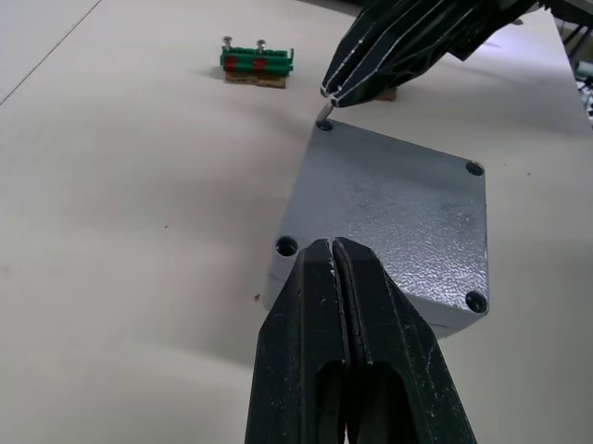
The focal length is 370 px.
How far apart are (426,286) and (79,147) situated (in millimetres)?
190

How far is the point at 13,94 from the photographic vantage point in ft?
0.699

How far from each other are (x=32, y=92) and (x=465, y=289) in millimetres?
256

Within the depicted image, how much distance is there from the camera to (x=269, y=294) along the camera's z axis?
0.135 m

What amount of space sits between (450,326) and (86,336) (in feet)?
0.456

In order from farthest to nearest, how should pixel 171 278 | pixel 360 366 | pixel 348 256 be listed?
pixel 171 278 > pixel 348 256 > pixel 360 366

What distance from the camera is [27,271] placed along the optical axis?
0.155m

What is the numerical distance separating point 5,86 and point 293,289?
24.5cm

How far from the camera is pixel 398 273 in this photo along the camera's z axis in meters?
0.122

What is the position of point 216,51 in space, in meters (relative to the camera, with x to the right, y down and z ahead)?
(-0.059, -0.123, 0.262)

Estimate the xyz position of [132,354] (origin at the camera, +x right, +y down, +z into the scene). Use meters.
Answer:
(-0.065, 0.053, 0.142)

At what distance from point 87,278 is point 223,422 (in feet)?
0.276

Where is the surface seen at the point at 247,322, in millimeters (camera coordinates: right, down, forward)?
(-21, 43, 156)

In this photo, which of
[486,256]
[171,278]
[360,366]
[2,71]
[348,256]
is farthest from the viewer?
[2,71]

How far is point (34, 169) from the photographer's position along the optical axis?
0.608 ft

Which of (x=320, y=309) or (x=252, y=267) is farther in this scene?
(x=252, y=267)

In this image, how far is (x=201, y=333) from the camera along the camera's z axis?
15.0cm

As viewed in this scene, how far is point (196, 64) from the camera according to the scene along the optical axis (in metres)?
0.252

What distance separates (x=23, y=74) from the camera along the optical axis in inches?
8.79

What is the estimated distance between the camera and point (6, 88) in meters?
0.215

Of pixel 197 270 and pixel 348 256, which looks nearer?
pixel 348 256

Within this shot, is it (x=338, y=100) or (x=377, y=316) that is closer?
(x=377, y=316)

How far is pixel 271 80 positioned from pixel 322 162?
13.1 centimetres
